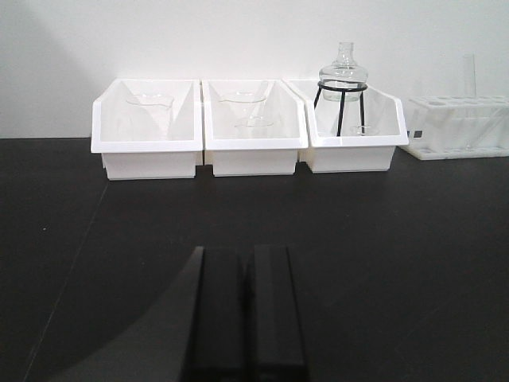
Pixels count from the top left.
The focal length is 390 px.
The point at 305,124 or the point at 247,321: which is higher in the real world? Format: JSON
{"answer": "point at 247,321"}
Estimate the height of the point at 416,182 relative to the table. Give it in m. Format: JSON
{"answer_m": 0.000}
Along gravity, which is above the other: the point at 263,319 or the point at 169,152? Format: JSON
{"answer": "point at 263,319"}
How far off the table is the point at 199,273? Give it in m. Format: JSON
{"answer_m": 0.193}
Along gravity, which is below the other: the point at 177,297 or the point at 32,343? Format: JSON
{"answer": "point at 32,343"}
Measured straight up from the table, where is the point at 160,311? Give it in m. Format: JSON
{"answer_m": 0.195}
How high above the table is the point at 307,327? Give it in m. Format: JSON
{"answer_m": 0.196}
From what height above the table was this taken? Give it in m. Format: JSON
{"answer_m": 0.255}
